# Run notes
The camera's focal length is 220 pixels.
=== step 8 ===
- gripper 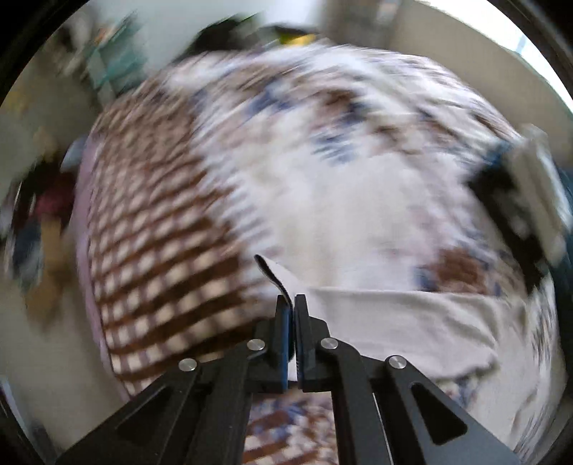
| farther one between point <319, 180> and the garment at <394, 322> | Point <319, 180>. |
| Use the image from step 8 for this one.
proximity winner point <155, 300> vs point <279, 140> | Point <155, 300>. |
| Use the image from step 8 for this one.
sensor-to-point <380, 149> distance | 28 cm. |
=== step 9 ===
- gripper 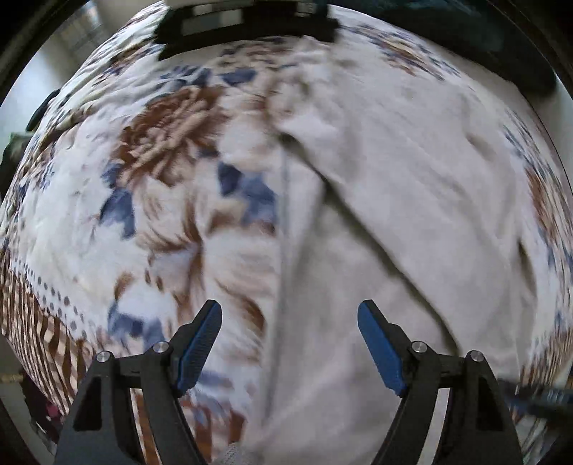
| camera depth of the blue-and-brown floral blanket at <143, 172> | 16 cm. |
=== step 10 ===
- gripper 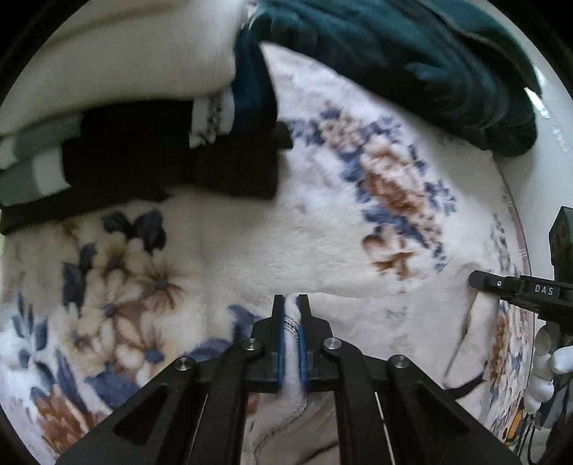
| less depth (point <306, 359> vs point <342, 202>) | Point <306, 359>. |
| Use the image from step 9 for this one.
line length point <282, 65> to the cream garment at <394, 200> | 21 cm. |
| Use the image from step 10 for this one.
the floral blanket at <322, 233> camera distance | 16 cm. |
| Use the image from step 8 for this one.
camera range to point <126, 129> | 26 cm. |
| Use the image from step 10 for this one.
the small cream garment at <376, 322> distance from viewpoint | 15 cm. |
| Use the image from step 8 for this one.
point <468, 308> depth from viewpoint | 20 cm. |
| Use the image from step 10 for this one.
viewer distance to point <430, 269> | 18 cm. |
